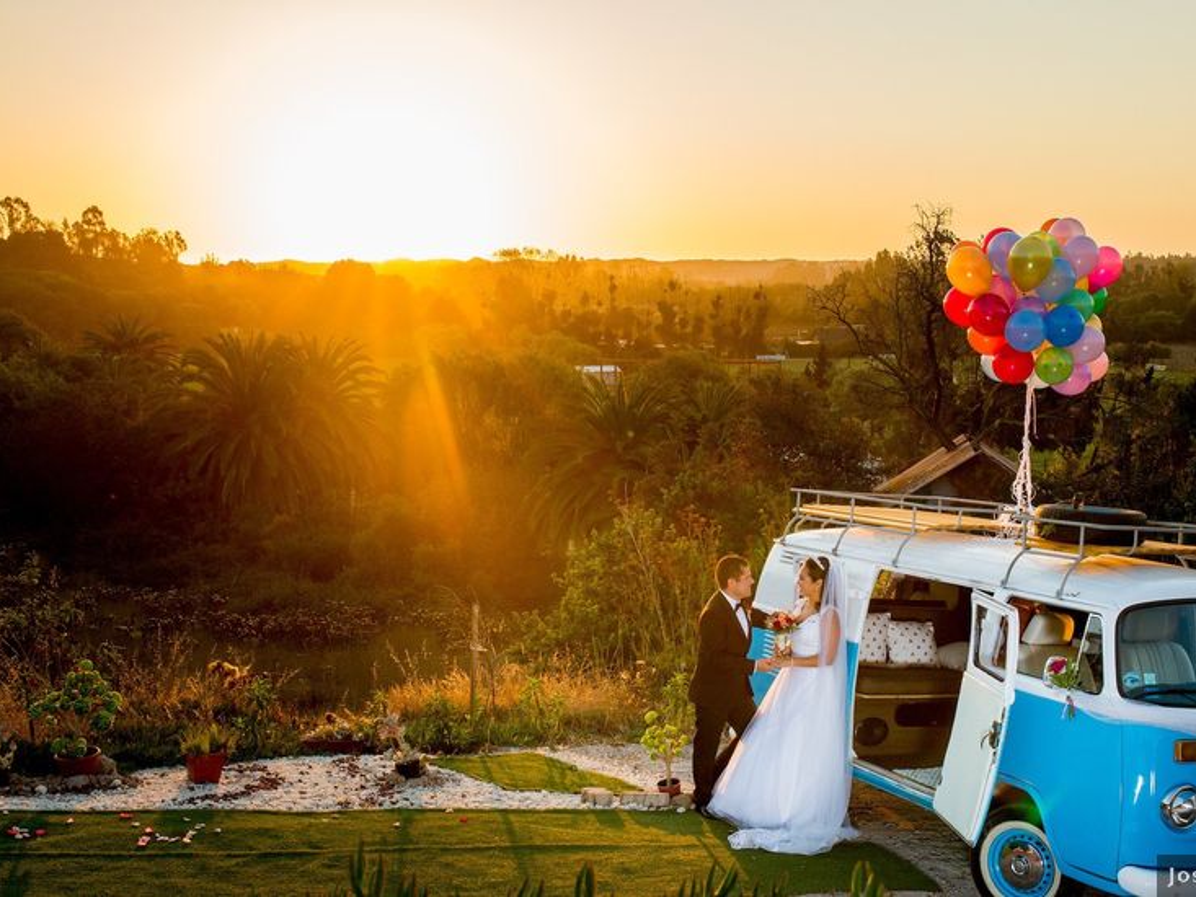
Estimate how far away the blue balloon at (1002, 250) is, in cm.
1077.3
